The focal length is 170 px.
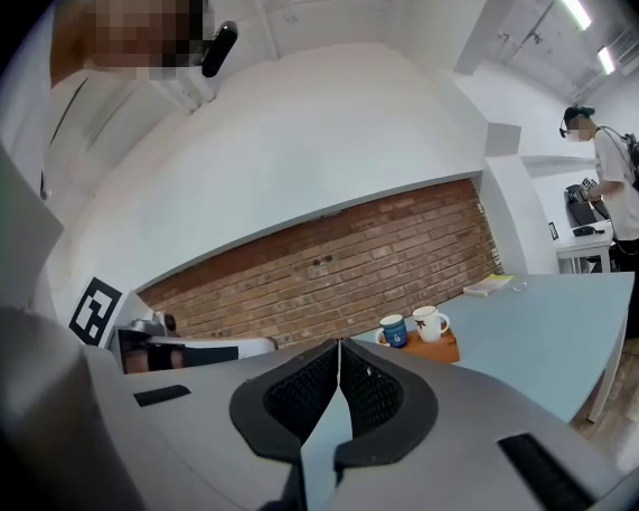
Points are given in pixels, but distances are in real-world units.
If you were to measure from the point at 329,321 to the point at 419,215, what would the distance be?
30.59 inches

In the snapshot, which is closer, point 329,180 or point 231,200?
point 329,180

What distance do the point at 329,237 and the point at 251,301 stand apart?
22.62 inches

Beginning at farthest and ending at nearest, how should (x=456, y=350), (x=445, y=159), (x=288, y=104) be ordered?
(x=288, y=104) → (x=445, y=159) → (x=456, y=350)

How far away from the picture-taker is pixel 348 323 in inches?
33.45

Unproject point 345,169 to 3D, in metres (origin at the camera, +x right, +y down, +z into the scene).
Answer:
(0.123, -0.435, 0.796)

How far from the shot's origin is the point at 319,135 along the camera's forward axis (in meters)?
0.836

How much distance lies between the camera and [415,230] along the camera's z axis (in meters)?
0.850

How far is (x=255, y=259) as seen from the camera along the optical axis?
3.136 feet

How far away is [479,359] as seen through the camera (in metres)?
0.297

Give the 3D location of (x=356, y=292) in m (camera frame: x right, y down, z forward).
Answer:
(0.192, 0.194, 0.862)

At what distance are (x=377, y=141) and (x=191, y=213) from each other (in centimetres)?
113.7

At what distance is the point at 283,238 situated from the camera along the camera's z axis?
0.945 m

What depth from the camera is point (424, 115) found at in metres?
0.769

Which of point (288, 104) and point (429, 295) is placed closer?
point (429, 295)

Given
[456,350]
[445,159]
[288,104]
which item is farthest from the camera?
[288,104]

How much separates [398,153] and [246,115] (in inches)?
40.03

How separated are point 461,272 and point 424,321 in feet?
2.151

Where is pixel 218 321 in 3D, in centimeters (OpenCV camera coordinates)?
(-63.5, 40.5, 95.5)

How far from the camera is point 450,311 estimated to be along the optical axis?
0.648 metres

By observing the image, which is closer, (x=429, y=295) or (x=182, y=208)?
(x=429, y=295)

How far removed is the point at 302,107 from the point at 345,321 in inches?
51.33

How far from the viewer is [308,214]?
809 mm
